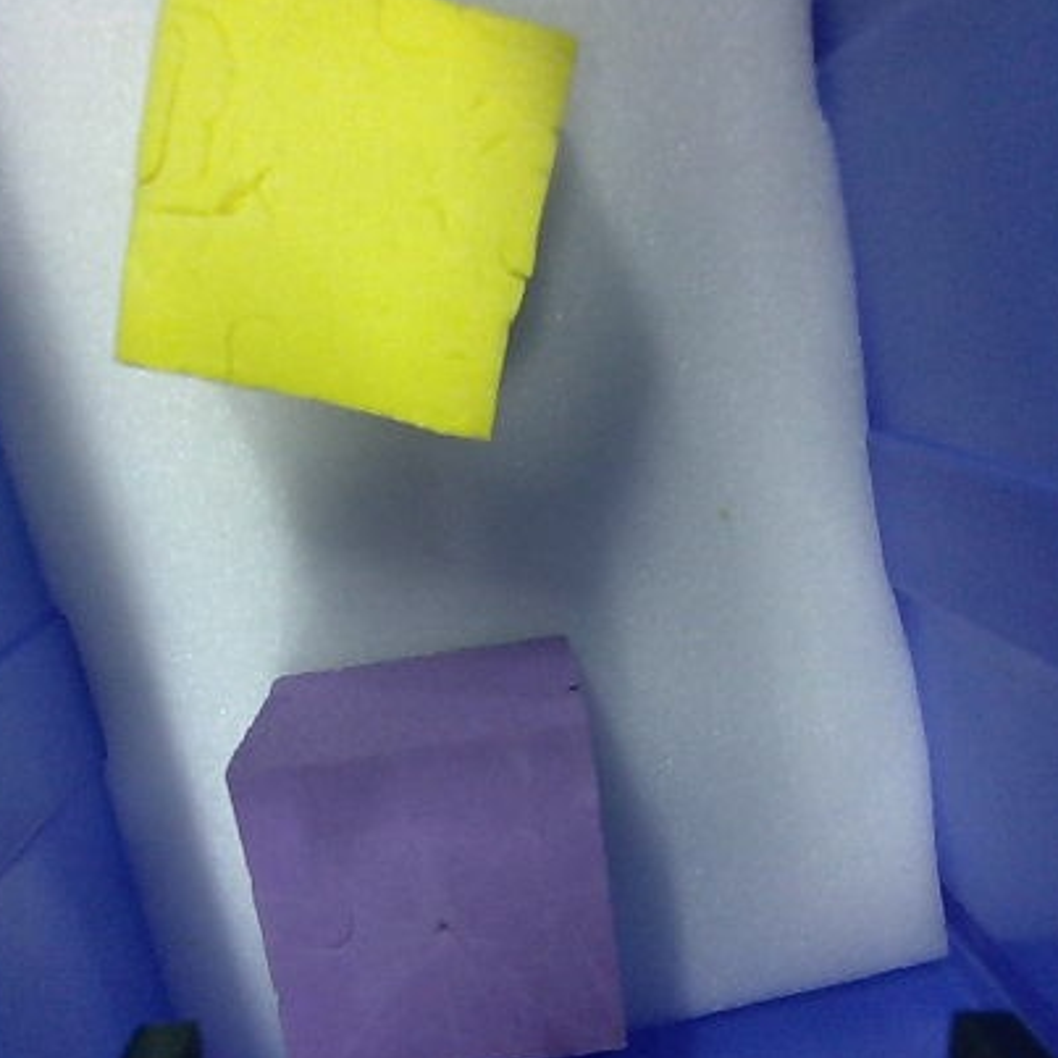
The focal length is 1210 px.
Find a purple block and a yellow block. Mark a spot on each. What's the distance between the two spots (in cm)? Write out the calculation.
Purple block: pixel (416, 799), depth ≈ 19.5 cm
Yellow block: pixel (350, 135), depth ≈ 17.4 cm
Offset across the image ≈ 9.9 cm
Depth offset = 19.5 - 17.4 = 2.1 cm
Total distance = √(offset across the image² + depth offset²) = √(9.9² + 2.1²) = 10.1 cm
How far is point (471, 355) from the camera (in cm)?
18.0
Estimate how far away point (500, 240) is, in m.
0.177
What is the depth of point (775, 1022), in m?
0.269
